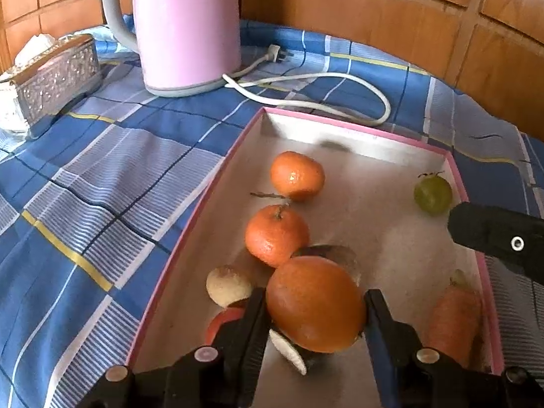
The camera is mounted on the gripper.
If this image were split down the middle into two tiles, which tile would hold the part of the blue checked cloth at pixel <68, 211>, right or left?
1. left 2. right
1
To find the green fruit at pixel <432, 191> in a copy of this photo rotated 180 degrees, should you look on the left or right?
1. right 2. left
2
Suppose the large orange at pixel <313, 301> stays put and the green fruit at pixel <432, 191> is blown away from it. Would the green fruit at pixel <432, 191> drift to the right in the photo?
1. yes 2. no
1
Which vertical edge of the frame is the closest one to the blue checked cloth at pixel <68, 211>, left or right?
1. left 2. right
1
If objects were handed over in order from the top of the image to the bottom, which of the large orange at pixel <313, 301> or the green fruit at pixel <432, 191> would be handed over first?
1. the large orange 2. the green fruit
2
